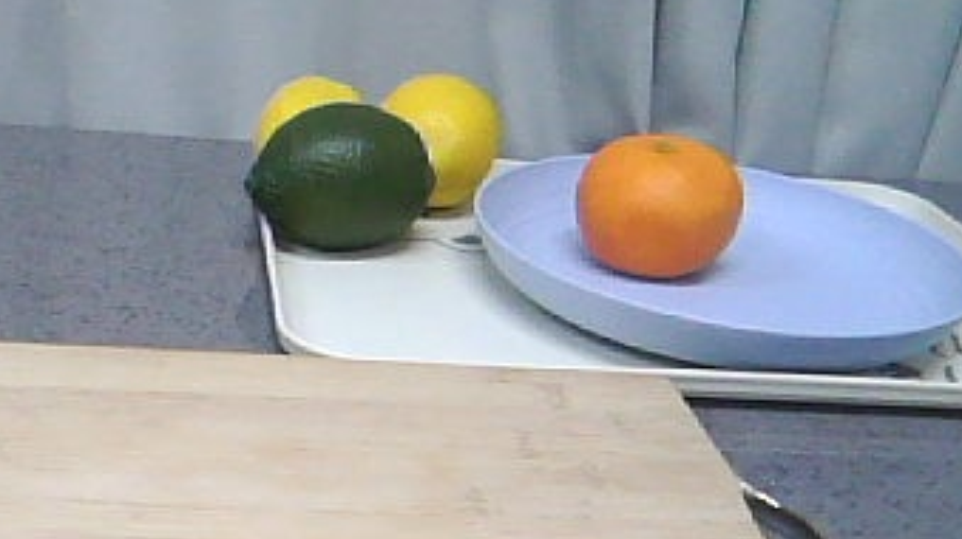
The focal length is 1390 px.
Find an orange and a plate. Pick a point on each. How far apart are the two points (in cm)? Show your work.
Orange: at (656, 194), depth ≈ 62.0 cm
Plate: at (827, 285), depth ≈ 67.7 cm
Difference across the image ≈ 10.2 cm
Depth difference = 67.7 − 62.0 = 5.7 cm
Total distance = √(difference across the image² + depth difference²) = √(10.2² + 5.7²) = 11.7 cm
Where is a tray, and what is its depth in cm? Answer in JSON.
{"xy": [424, 299], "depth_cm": 62.3}
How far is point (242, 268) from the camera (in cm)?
64.2
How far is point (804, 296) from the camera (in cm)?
66.5
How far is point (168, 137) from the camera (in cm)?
80.4
